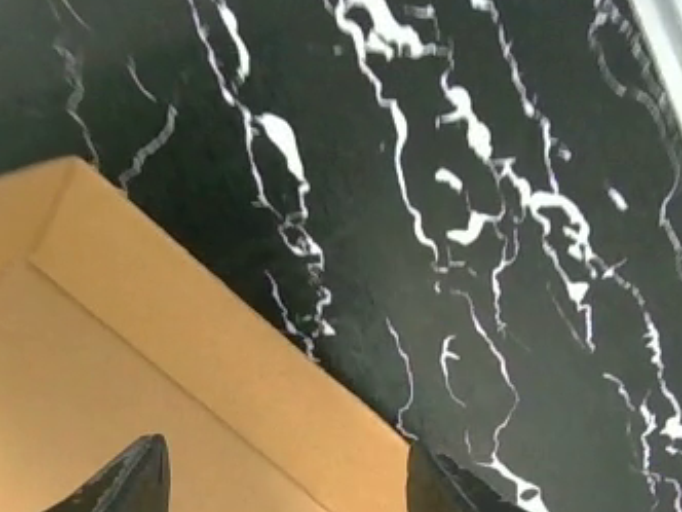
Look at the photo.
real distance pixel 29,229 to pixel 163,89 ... 7.2 centimeters.
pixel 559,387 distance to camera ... 31.9 centimeters.
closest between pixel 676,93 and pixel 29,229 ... Pixel 29,229.
